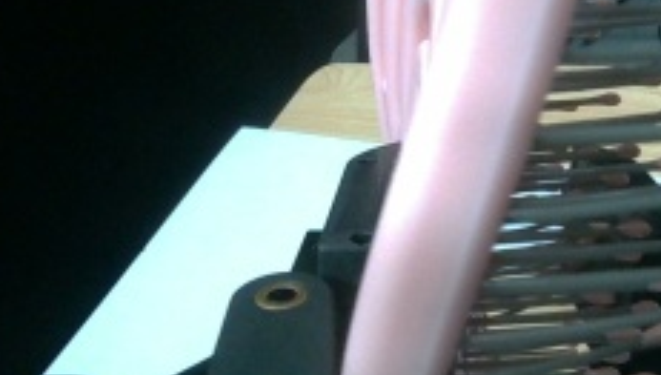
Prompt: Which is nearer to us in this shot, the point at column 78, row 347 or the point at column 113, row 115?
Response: point at column 78, row 347

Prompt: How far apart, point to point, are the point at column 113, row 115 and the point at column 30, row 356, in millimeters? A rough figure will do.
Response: 403

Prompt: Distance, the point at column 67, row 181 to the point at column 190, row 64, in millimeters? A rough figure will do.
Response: 289

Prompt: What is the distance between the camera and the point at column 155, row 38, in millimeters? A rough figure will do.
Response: 1116

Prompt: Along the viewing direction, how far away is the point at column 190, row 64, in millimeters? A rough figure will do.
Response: 1168

